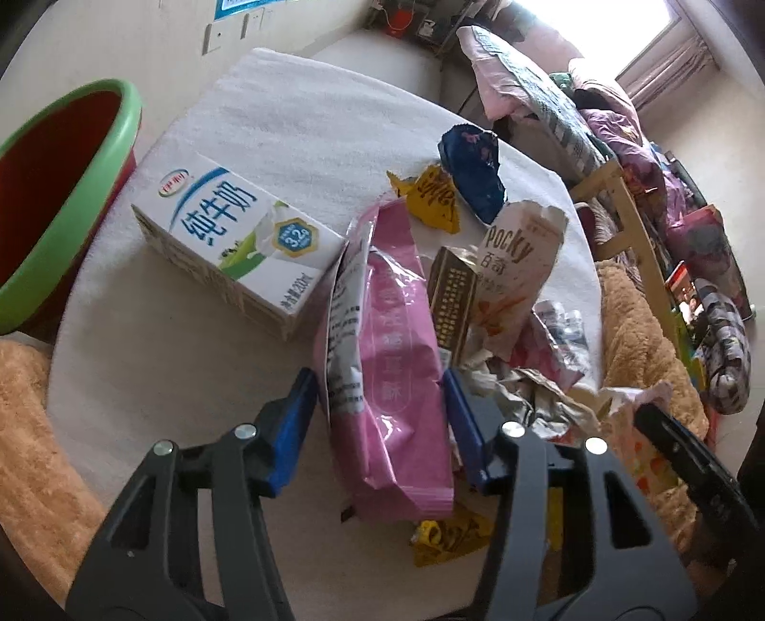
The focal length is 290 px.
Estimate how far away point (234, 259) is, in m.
0.115
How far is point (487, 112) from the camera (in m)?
0.568
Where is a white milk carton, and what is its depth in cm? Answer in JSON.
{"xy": [229, 244], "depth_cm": 11.7}
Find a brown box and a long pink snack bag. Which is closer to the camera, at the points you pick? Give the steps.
Brown box: pixel (452, 301), depth ≈ 14.5 cm
Long pink snack bag: pixel (392, 363), depth ≈ 10.7 cm
Depths: 10.7 < 14.5
Closer: long pink snack bag
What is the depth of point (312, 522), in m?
0.117
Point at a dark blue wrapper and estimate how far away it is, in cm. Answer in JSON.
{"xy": [471, 172], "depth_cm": 23.9}
